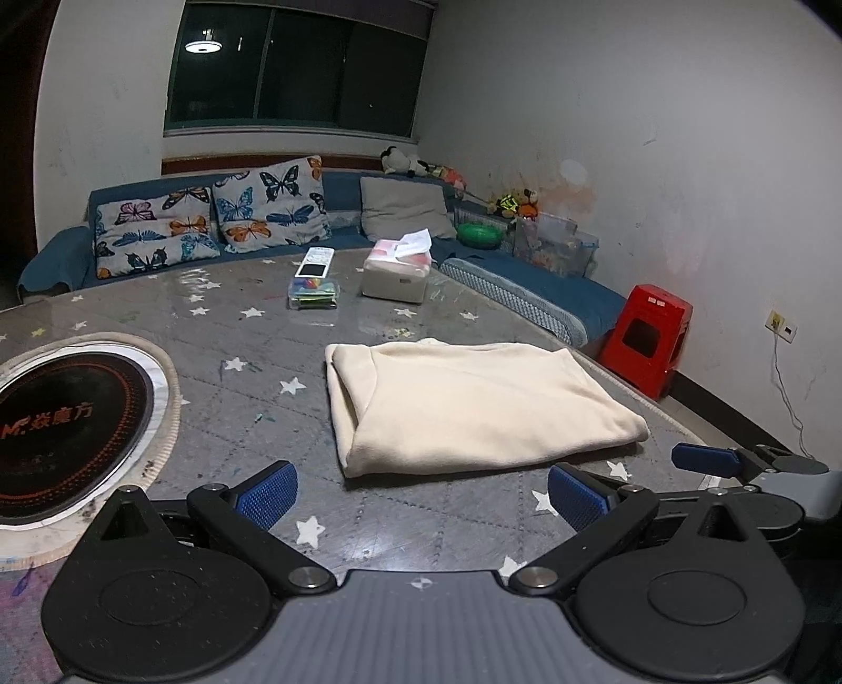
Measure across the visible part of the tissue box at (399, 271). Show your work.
Physical size ≈ 8.8 cm
Endpoints: (363, 265), (428, 276)
Apparent size = √((428 − 363)² + (276 − 265)²) = 66 px
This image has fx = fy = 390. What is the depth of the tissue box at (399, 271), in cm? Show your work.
Depth = focal length × physical size ÷ apparent size = 390 × 8.8 ÷ 66 = 52.0 cm
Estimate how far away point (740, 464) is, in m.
0.18
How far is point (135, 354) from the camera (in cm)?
33.5
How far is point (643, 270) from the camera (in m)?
1.80
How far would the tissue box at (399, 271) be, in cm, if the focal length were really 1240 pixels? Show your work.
Depth = focal length × physical size ÷ apparent size = 1240 × 8.8 ÷ 66 = 165.3 cm
